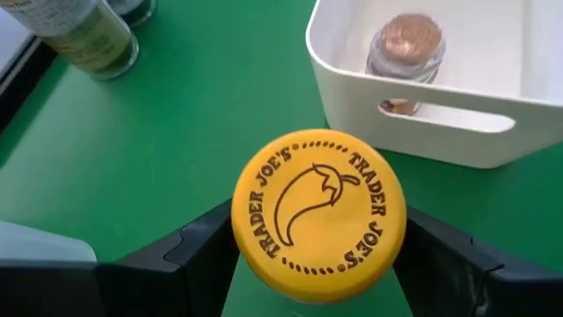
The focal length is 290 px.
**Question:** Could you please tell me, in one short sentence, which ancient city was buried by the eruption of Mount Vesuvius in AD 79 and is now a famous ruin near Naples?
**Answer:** The city was Pompeii.

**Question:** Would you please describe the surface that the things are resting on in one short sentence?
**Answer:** The things are resting on a plain green surface.

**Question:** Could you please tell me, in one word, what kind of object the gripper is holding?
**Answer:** Jar

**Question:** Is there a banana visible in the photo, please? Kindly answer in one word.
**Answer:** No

